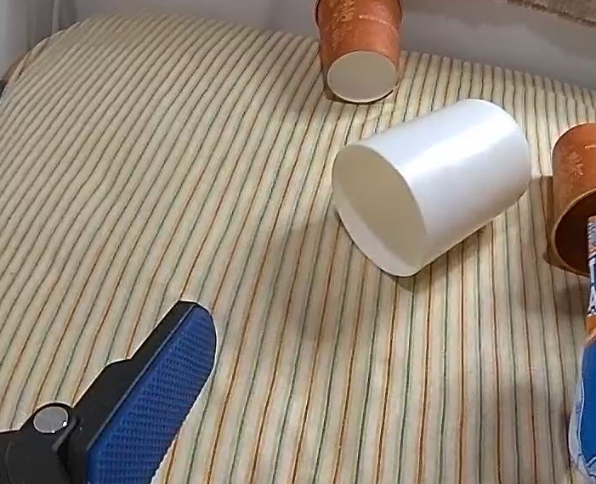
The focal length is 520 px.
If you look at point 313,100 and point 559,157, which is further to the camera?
point 313,100

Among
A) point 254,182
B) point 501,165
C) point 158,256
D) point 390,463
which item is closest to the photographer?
point 390,463

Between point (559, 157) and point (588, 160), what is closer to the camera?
point (588, 160)

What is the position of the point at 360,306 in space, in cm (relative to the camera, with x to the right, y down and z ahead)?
(3.2, 3.4, 27.5)

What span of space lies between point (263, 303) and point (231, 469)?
0.089m

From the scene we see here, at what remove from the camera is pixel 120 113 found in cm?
35.8

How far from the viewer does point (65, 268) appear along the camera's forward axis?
0.915ft

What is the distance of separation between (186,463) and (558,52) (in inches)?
17.16

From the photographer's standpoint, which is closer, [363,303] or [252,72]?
[363,303]

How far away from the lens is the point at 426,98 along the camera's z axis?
38.7 cm

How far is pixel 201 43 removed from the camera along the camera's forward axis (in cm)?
41.7

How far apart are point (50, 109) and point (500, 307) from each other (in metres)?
0.339

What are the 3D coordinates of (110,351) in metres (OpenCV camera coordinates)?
(-0.097, 0.057, 0.252)

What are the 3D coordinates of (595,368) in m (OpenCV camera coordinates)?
(0.115, 0.055, 0.182)

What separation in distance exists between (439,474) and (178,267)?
16.9cm

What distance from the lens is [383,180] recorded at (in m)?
0.249

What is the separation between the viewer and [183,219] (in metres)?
0.304

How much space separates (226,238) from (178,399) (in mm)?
197

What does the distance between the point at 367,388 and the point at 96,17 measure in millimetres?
414

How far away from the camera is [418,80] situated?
40.0cm

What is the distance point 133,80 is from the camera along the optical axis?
0.382 metres

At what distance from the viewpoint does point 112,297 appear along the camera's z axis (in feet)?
0.887

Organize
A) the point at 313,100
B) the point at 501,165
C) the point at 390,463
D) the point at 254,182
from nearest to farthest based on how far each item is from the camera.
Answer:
1. the point at 390,463
2. the point at 501,165
3. the point at 254,182
4. the point at 313,100
